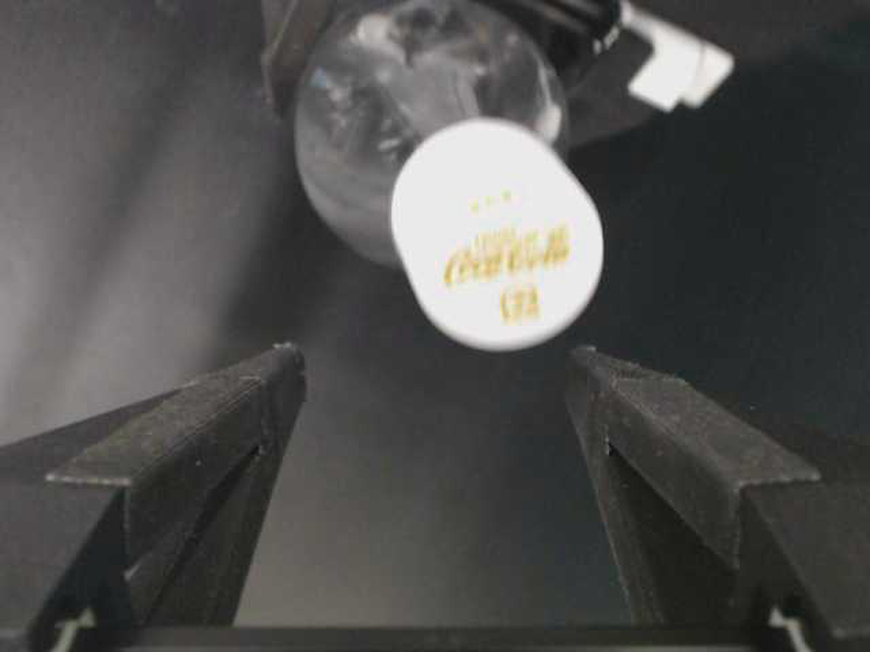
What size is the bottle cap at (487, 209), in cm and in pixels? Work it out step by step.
True size ~ 4.2 cm
Opposite edges: (453, 125), (542, 341)
Apparent size = sqrt((542 - 453)**2 + (341 - 125)**2) = 234 px
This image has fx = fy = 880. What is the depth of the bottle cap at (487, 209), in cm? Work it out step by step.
Depth = focal length * true size / apparent size = 880 * 4.2 / 234 = 15.8 cm
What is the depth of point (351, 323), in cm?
36.0
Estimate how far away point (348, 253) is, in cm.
34.9
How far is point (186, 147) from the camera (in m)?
0.324
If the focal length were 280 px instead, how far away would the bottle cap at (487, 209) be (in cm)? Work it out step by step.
Depth = focal length * true size / apparent size = 280 * 4.2 / 234 = 5.0 cm
